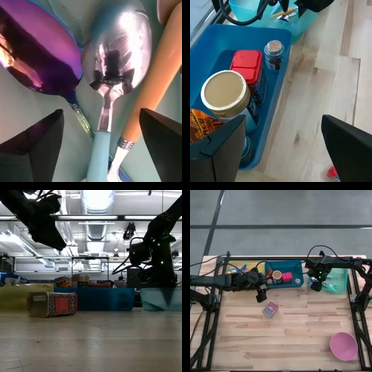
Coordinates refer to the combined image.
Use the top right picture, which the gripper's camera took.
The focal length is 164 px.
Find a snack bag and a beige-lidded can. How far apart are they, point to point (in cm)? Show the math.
Snack bag: pixel (193, 121), depth ≈ 20.7 cm
Beige-lidded can: pixel (224, 93), depth ≈ 20.6 cm
Difference across the image ≈ 5.4 cm
Depth difference = 20.7 - 20.6 = 0.1 cm
Total distance = √(difference across the image² + depth difference²) = √(5.4² + 0.1²) = 5.4 cm
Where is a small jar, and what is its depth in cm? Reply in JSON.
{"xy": [273, 53], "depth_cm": 30.0}
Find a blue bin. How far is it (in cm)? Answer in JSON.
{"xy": [197, 66], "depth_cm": 33.8}
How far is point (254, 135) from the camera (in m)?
0.282
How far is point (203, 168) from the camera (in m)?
0.052
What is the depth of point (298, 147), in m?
0.266
